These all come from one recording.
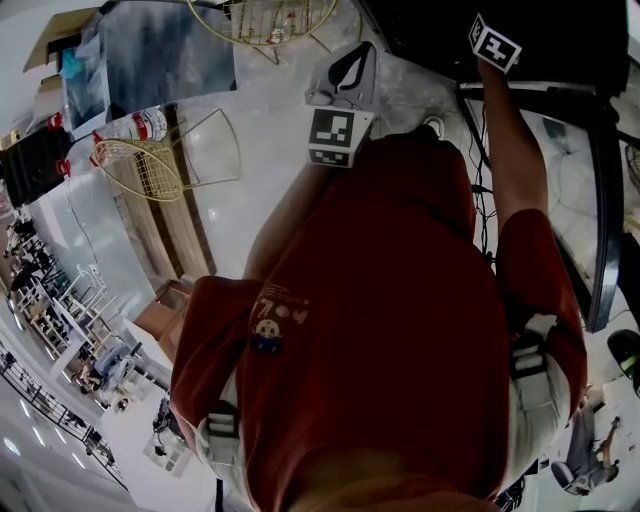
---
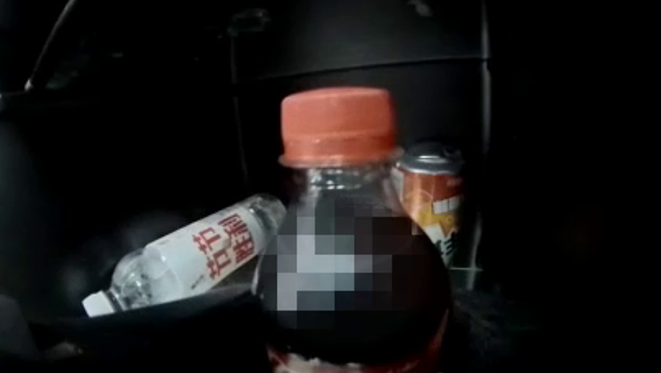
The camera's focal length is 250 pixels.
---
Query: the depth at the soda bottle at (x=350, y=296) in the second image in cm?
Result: About 6.1 centimetres.
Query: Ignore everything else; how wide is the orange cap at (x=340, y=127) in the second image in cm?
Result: About 2.0 centimetres.
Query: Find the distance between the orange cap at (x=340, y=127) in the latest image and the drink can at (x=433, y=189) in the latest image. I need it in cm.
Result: About 16.7 centimetres.
